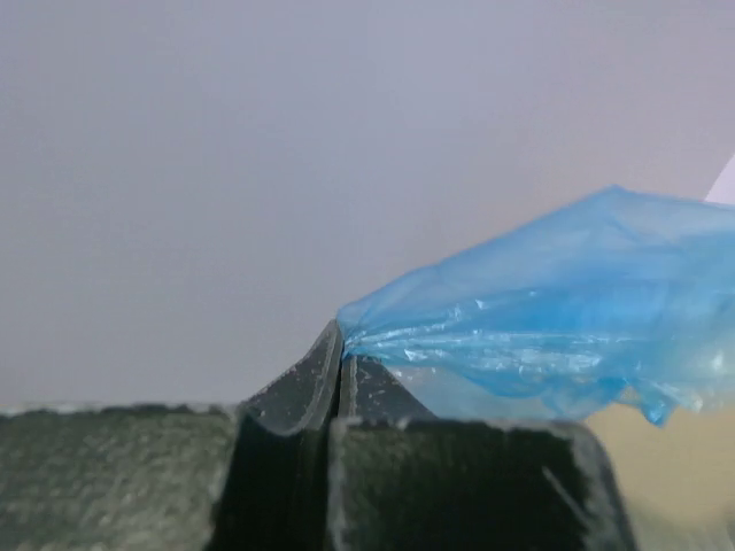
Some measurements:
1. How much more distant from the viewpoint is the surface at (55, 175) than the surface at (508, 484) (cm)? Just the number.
26.1
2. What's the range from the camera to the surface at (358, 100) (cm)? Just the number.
34.7
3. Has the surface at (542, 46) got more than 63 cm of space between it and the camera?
no
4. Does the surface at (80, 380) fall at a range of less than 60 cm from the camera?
yes
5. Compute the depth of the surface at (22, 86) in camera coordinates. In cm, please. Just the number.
25.9
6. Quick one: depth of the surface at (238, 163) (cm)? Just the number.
33.8
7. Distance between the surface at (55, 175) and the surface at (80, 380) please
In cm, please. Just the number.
19.5
